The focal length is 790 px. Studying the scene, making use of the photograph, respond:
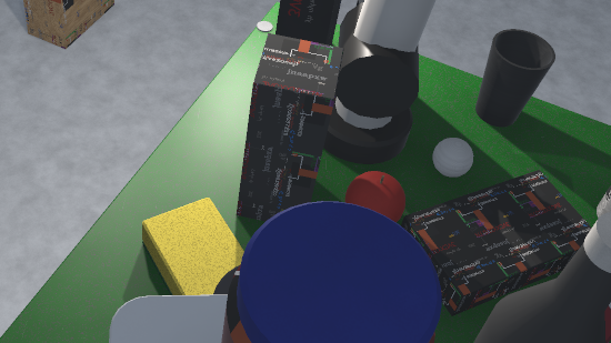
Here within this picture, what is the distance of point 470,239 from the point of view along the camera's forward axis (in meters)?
0.764

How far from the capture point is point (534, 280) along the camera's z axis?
2.568 ft

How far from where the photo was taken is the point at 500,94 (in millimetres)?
890

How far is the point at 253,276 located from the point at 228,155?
606 millimetres

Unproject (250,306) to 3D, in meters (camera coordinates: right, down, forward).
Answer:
(-0.016, 0.040, 0.233)

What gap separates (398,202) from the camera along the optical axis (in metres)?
0.769

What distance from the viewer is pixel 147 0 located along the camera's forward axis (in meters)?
2.423

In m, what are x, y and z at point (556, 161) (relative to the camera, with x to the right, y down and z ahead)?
(0.283, -0.012, 0.905)

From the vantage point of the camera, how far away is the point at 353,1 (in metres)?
2.568

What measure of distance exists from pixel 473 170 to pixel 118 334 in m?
0.601

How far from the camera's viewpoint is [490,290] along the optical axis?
0.744 metres

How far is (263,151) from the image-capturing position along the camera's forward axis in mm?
713

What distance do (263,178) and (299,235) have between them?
49.0 centimetres
